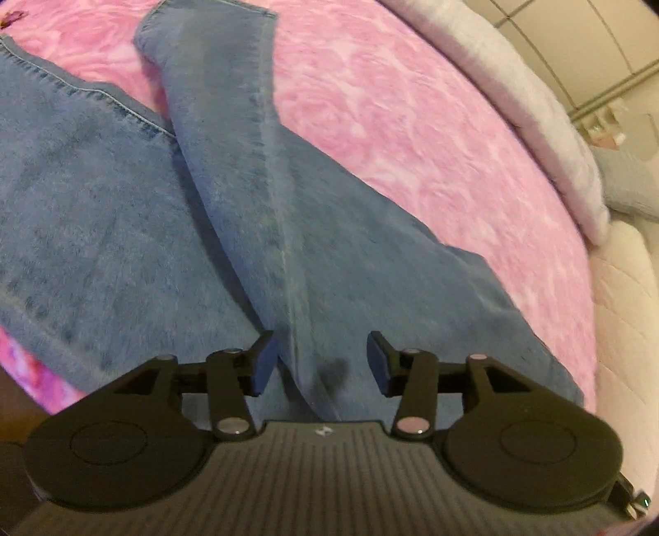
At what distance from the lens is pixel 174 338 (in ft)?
0.519

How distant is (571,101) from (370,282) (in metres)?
2.237

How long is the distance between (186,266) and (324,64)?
0.311m

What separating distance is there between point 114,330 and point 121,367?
2.1 cm

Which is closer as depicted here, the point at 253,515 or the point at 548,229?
the point at 253,515

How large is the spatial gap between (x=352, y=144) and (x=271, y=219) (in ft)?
0.569

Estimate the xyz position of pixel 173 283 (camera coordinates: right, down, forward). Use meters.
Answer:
(-0.091, 0.010, 0.167)

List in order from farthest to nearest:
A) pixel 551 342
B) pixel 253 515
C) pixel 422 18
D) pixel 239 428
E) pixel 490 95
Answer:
pixel 490 95, pixel 422 18, pixel 551 342, pixel 239 428, pixel 253 515

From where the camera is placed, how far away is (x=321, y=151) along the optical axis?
10.33 inches

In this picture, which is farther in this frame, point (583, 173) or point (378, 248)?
point (583, 173)

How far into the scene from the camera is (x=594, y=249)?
2.725 feet

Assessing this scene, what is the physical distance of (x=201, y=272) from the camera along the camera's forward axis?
17.7 centimetres

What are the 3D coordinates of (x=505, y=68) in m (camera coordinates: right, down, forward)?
(0.470, -0.523, 0.603)

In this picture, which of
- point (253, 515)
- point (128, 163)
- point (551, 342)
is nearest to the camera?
point (253, 515)

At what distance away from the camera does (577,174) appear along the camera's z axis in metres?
0.721

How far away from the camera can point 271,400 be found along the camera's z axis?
16.7 centimetres

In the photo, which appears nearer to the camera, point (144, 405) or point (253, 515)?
point (253, 515)

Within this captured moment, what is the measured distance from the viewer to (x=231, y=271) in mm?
182

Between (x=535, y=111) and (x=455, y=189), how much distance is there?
57.5cm

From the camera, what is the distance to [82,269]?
0.136 meters

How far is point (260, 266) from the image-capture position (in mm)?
171

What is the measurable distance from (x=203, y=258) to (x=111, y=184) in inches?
3.15

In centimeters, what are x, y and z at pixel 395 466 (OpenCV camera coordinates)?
(1.3, 3.8, 5.0)
